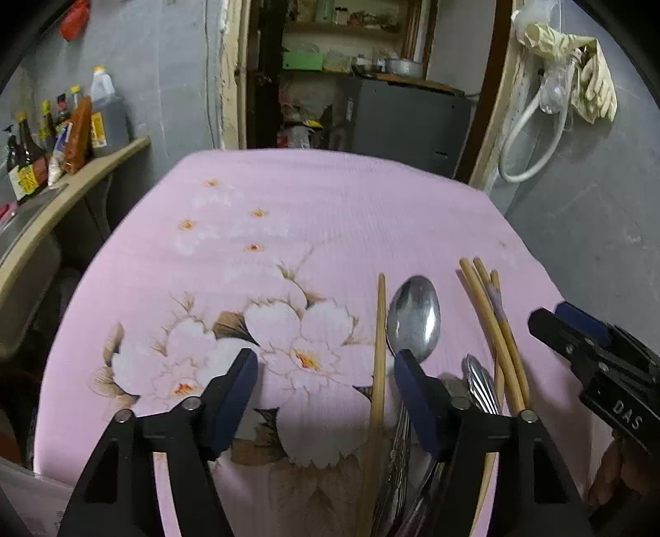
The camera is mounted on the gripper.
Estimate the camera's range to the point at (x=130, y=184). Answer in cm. 52.6
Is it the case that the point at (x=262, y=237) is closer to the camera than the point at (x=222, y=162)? Yes
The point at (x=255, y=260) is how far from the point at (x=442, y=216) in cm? 20.3
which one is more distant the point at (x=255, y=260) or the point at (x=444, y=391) point at (x=255, y=260)
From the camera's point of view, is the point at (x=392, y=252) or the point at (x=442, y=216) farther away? point at (x=442, y=216)
